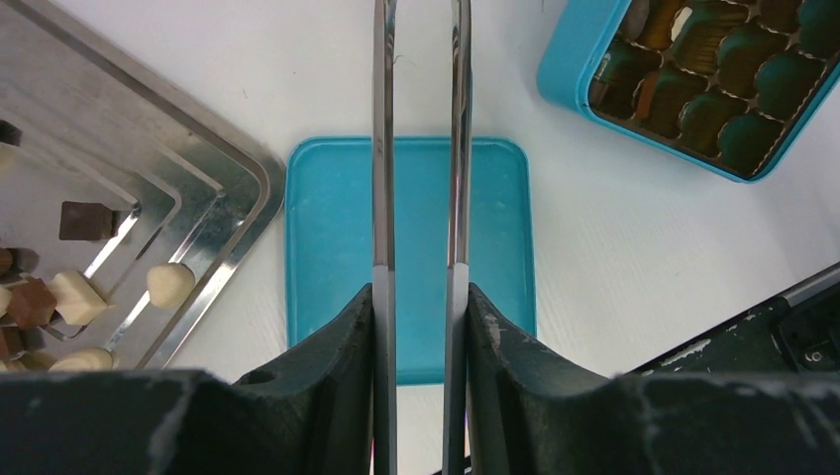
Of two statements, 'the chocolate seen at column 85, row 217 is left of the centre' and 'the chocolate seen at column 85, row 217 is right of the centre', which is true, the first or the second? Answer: the first
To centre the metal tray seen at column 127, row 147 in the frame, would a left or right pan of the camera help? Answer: left
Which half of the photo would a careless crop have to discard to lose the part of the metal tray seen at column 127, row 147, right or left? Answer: left
